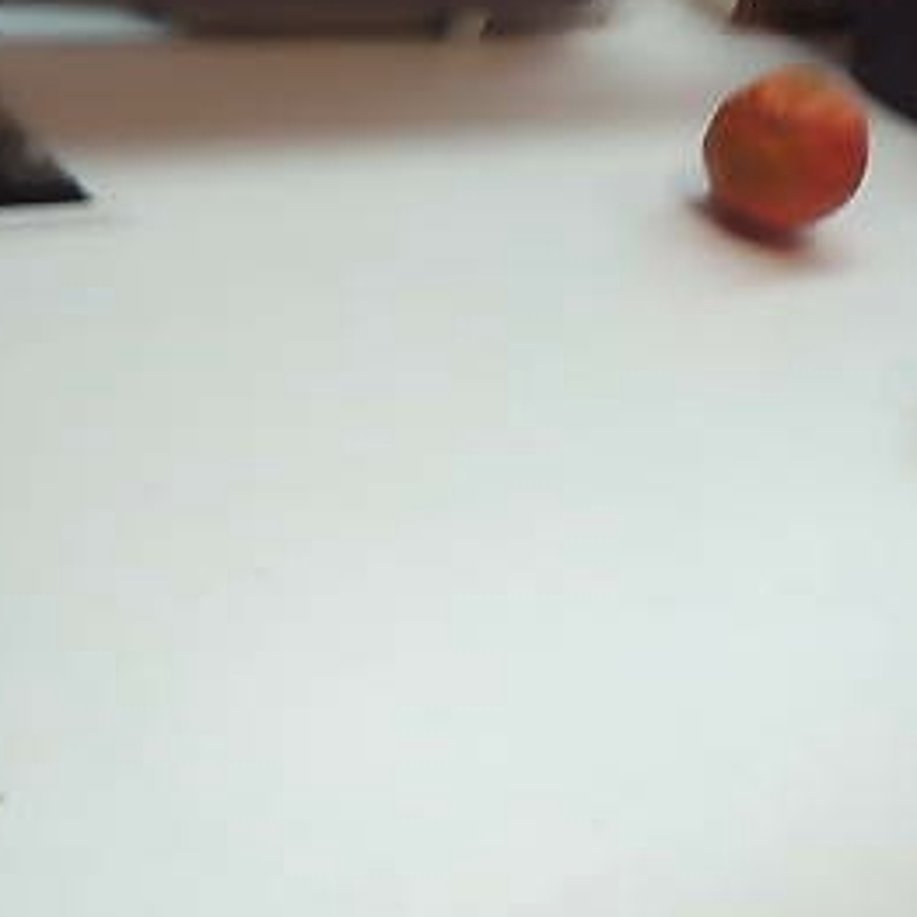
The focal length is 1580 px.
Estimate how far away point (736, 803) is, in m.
0.469
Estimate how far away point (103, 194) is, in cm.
64.9
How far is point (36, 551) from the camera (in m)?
0.469
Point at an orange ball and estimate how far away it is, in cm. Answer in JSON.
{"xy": [785, 141], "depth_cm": 76.5}
